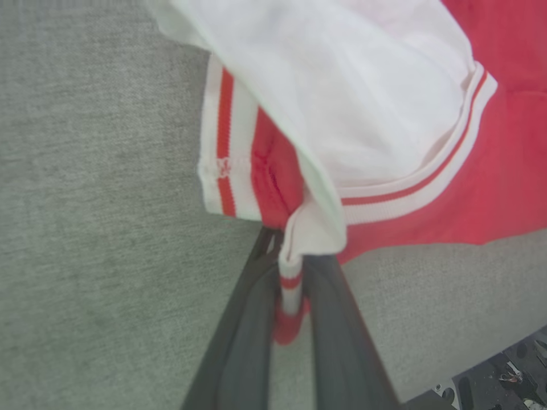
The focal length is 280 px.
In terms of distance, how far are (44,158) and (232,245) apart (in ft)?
0.260

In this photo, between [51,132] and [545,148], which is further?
[545,148]

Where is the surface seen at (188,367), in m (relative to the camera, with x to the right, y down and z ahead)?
(-0.037, 0.071, 0.127)

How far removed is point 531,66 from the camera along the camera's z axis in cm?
14.5

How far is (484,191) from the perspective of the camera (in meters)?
0.143

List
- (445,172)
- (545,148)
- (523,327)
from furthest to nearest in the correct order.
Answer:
1. (523,327)
2. (545,148)
3. (445,172)

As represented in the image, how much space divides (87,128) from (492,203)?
0.202 meters

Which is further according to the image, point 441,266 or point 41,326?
point 441,266

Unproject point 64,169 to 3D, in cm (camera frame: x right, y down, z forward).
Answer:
(-8.0, -1.4, 11.3)

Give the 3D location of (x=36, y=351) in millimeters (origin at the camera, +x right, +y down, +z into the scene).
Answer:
(-91, 57, 114)

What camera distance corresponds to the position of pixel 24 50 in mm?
112

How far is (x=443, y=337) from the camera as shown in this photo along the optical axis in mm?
157

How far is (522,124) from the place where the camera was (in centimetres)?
14.4

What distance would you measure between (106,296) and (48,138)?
65mm

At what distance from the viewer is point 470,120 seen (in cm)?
11.5

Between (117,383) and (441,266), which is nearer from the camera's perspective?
(117,383)

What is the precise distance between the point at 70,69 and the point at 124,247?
7.4 centimetres

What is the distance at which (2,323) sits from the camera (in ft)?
0.366

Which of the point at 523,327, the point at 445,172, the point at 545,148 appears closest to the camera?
the point at 445,172

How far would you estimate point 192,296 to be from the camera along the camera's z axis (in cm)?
12.4

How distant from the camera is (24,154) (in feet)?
0.365
